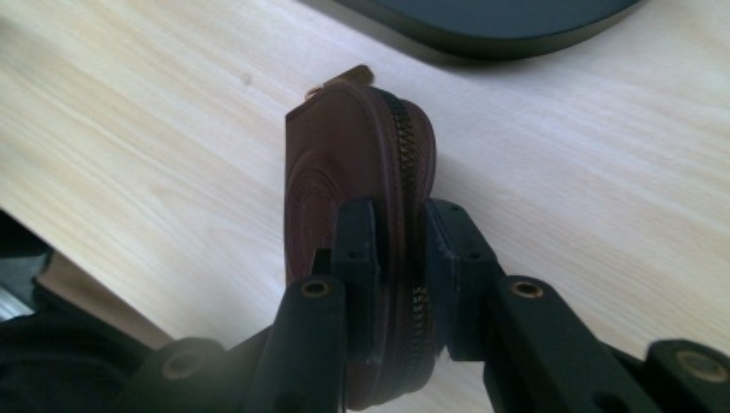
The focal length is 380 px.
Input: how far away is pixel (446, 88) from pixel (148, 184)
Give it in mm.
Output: About 169 mm.
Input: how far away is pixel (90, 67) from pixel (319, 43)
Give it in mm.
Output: About 140 mm.
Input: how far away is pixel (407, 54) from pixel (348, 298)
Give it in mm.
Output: About 127 mm.
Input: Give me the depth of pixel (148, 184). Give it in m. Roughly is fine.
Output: About 0.21 m.
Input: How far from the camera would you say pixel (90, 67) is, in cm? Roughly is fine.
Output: About 21 cm.
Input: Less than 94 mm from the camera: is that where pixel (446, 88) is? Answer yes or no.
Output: No.
